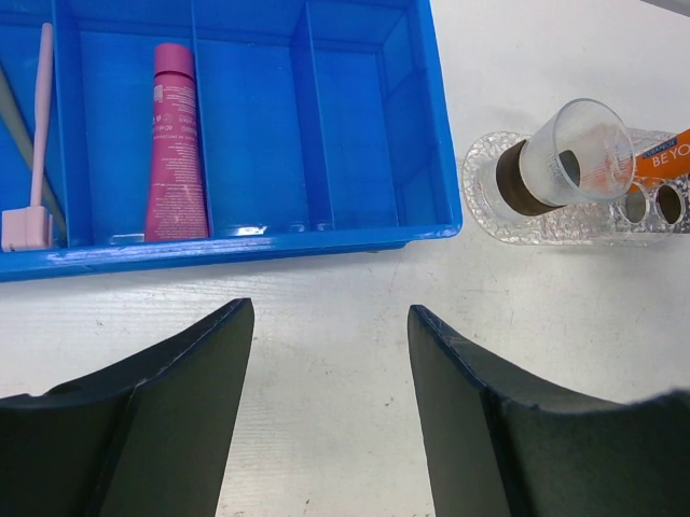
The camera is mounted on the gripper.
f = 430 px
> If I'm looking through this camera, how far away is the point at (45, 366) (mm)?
287 mm.
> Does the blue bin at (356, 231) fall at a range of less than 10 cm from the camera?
Nope.
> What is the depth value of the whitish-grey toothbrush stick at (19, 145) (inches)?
11.3 in.
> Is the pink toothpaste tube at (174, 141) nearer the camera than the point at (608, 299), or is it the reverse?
The pink toothpaste tube at (174, 141).
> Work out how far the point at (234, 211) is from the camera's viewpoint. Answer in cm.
33.5 cm.
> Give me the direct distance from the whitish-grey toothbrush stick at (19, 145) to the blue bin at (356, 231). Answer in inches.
9.3 in.
